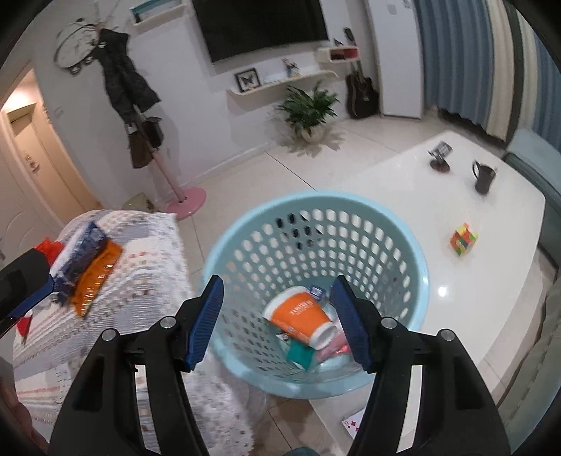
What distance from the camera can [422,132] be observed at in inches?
62.76

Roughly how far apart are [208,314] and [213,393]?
4.21 inches

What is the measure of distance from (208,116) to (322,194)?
1558 mm

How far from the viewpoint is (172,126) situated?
1.382m

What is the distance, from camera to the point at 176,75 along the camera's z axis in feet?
3.794

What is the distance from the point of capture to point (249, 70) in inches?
53.80

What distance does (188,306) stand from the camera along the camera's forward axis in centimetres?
8.6

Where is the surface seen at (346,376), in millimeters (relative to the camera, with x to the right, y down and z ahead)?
(58, 129, 149)

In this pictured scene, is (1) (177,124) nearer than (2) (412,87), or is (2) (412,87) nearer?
(1) (177,124)

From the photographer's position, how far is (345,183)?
27.90 inches

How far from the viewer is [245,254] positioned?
32.4cm

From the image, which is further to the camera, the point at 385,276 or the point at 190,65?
the point at 190,65

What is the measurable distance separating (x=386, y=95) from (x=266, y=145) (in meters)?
1.382

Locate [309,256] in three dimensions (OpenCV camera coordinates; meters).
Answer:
(0.055, 0.052, 0.397)

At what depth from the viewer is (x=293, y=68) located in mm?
1479

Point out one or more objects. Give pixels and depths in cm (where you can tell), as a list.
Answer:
- small stand [440, 158]: 62.3 cm
- black mug [483, 177]
- light blue perforated basket [414, 259]: 20.6 cm
- orange paper cup [300, 314]: 33.7 cm
- blue-and-white carton [83, 249]
- white table [497, 245]

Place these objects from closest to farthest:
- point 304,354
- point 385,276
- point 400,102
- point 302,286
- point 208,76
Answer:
point 385,276, point 304,354, point 302,286, point 208,76, point 400,102

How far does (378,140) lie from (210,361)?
6.312 feet
